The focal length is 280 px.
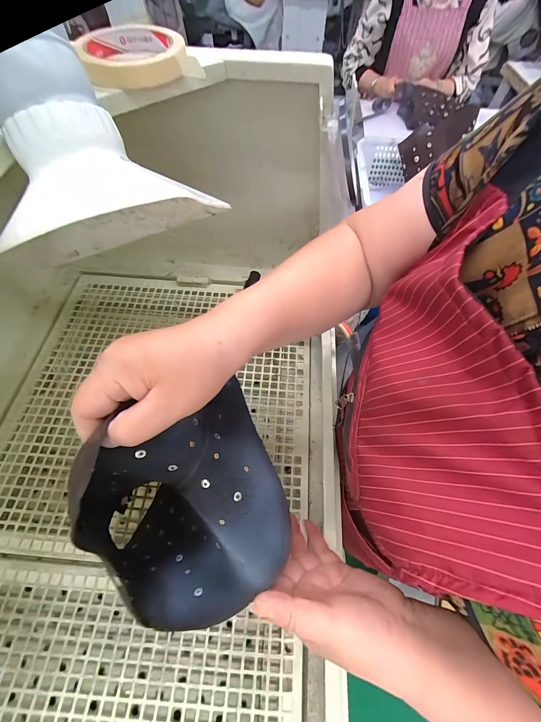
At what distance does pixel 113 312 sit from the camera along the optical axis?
50.1 cm

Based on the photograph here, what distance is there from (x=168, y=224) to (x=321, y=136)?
0.200 m

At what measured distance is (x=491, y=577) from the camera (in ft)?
0.437

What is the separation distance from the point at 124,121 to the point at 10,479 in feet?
1.469

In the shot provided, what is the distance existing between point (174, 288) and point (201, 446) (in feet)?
1.260

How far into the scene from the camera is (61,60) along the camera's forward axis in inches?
7.40

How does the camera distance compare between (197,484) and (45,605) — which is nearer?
(197,484)

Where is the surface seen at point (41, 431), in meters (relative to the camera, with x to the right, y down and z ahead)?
(-0.326, 0.100, 0.402)

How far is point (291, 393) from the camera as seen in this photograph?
1.426 ft

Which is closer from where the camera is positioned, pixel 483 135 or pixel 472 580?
pixel 472 580

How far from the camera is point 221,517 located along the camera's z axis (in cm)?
22.7

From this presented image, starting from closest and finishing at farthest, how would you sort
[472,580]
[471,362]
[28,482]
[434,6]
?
[472,580], [471,362], [28,482], [434,6]

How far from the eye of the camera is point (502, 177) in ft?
0.569

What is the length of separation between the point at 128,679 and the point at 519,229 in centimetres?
50.2

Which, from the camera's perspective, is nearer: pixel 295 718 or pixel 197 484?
pixel 197 484

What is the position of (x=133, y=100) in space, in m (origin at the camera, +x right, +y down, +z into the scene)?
(-0.125, -0.238, 0.258)

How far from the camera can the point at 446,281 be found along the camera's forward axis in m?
0.160

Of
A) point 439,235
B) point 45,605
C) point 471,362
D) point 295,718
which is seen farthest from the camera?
point 45,605

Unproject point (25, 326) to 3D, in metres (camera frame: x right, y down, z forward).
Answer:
(-0.435, -0.062, 0.499)

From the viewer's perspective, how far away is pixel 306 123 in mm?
370

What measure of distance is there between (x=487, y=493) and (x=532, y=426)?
0.044 metres

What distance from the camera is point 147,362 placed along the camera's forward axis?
6.66 inches
